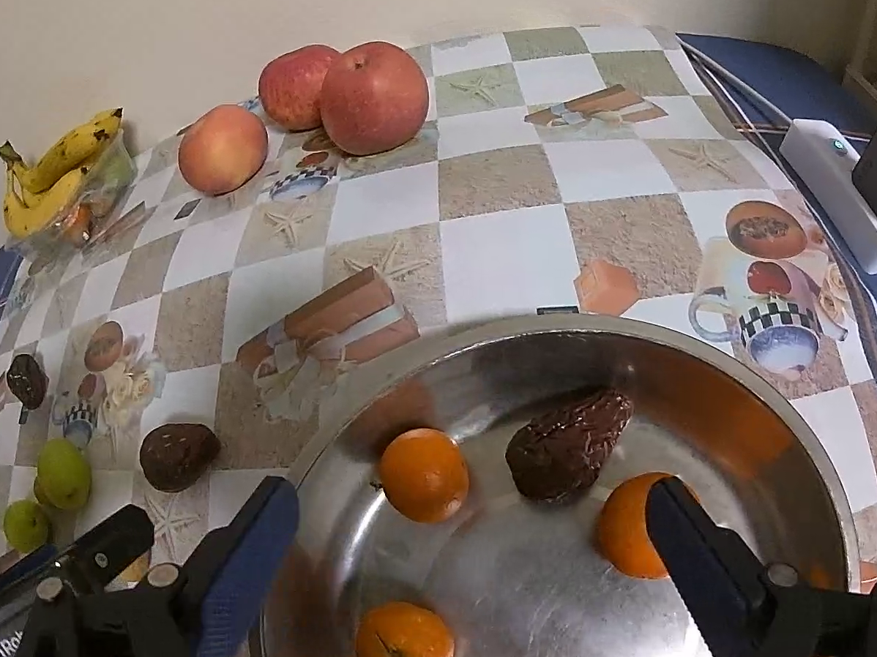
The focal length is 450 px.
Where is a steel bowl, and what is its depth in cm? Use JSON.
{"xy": [618, 331], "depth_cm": 17.0}
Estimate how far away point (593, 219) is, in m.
0.222
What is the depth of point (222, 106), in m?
0.266
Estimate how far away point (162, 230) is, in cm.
29.9
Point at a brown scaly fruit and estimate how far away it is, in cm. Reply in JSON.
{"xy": [570, 451], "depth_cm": 15.8}
